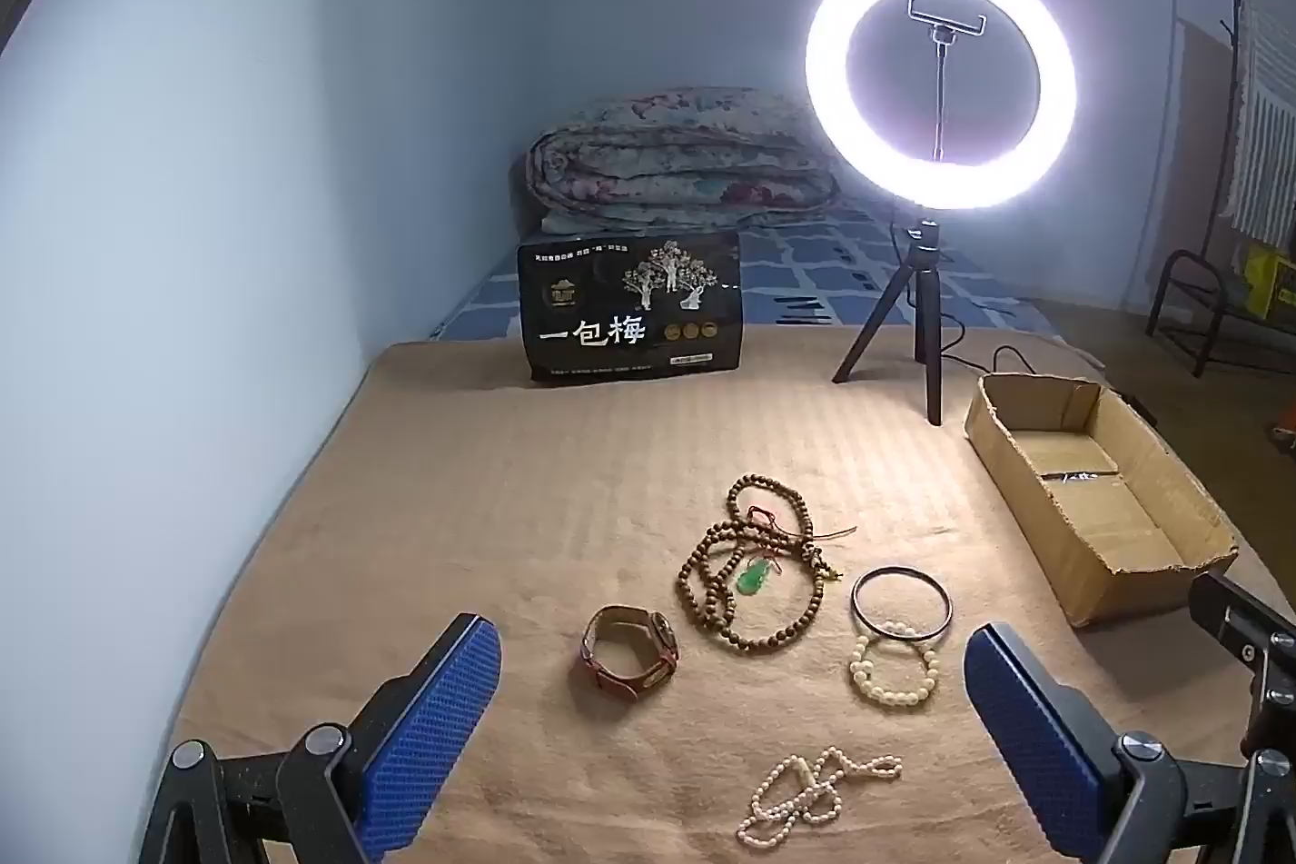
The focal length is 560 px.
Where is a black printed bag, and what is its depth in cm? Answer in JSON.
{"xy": [633, 306], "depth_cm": 56.8}
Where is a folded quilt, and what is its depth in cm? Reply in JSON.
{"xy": [677, 163], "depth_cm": 110.2}
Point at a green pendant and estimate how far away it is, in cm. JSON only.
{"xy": [753, 571], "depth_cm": 38.6}
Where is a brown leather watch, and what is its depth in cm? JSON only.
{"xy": [628, 660], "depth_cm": 32.9}
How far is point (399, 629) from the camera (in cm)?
33.1
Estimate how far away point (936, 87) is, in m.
0.402
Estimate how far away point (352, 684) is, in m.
0.291
